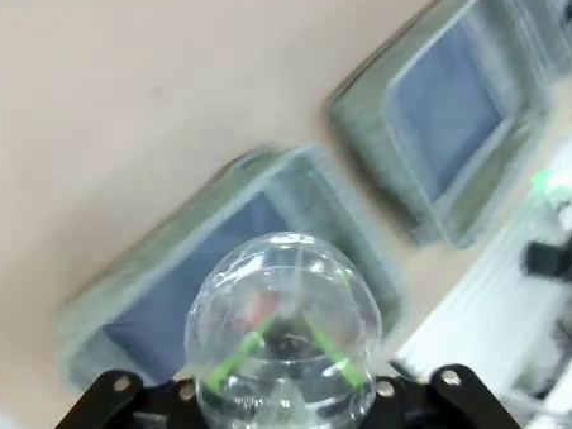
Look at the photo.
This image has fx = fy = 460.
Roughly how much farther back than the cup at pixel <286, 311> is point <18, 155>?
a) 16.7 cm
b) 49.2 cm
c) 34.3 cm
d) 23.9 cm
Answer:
d
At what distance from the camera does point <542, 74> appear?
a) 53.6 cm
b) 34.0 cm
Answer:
a
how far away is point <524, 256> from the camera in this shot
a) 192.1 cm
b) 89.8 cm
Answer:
b
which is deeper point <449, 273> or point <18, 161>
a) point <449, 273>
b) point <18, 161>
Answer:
a
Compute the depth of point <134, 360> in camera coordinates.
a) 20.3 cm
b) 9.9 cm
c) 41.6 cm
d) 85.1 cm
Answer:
c
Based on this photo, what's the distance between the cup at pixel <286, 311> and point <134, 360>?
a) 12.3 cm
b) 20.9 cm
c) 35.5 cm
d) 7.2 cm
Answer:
c
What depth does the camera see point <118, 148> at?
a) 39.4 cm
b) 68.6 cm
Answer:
a
